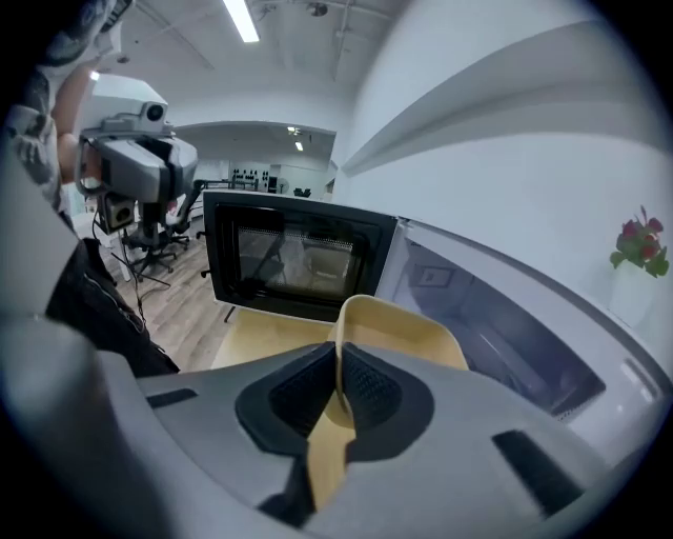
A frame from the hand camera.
### what depth is the surface at (259, 199) at
I need it in centimetres. Roughly is fine. Digits only.
24

### Which sits in front relative to the camera, the surface at (485, 286) or the surface at (313, 121)?
surface at (485, 286)

### Locate the microwave door with one point. Don't guess: give 'None' if it isn't shown.
(300, 258)

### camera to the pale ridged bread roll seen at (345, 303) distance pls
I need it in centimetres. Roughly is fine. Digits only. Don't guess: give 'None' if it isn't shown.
None

